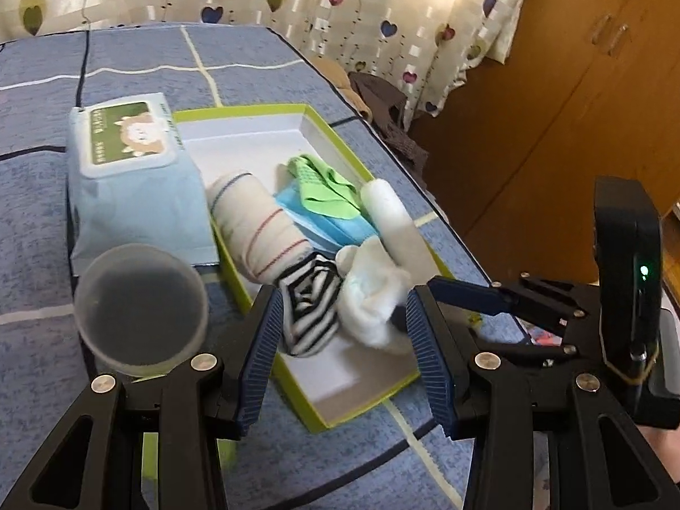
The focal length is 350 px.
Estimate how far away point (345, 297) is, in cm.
21.1
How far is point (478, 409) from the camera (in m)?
0.065
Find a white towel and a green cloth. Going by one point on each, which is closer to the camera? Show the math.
White towel: at (260, 233), depth ≈ 21.7 cm
Green cloth: at (326, 192), depth ≈ 27.4 cm
Comparison: 21.7 < 27.4
Closer: white towel
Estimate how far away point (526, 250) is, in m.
0.948
